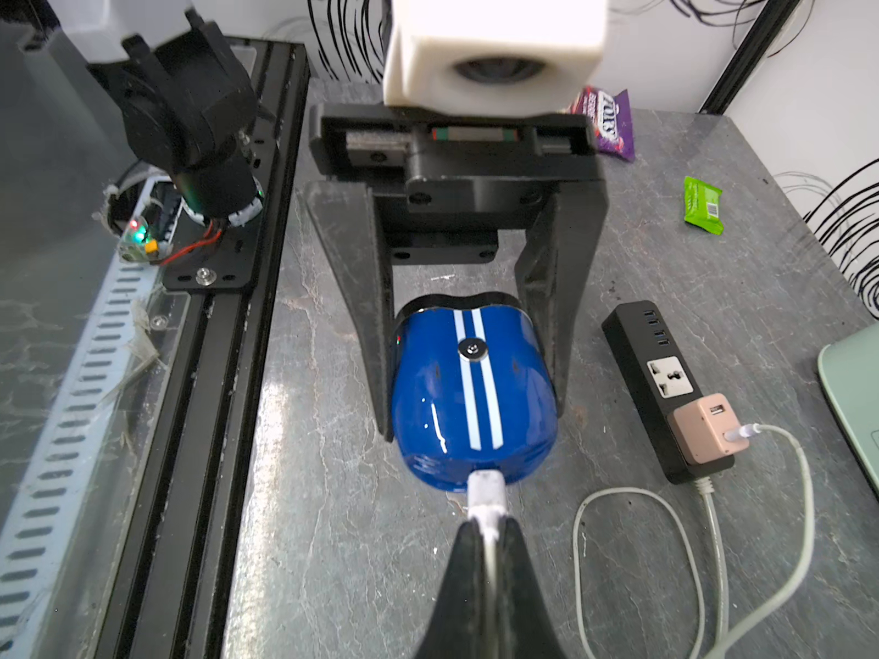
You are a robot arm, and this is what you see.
Query: The electric shaver is the target. How far do I shift sideways and vertically to align?
Result: Left by 6 mm, up by 20 mm
Query: Which way should I jog the tool to line it up with the pinkish adapter, left or right?
Result: Right
Query: Give the along-axis distance from the fingertip plane to the pinkish adapter.
Result: 154 mm
Query: Looking down the gripper's axis, how far ahead of the tips is the black power strip?
Result: 226 mm
